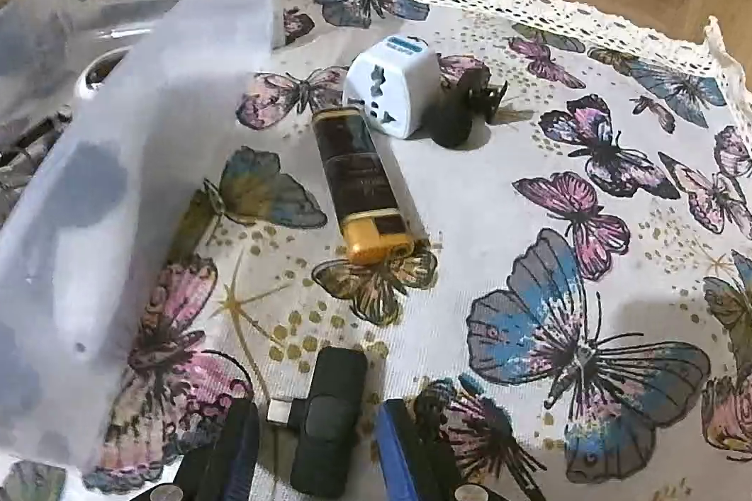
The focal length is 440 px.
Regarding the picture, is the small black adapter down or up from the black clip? Down
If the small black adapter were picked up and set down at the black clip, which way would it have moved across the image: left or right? Right
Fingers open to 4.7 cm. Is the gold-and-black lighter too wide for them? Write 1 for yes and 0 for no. 0
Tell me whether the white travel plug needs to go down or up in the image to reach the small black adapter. Down
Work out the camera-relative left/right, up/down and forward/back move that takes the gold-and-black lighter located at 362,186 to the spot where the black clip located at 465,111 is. Right by 4.9 cm, then up by 4.2 cm, then forward by 1.6 cm
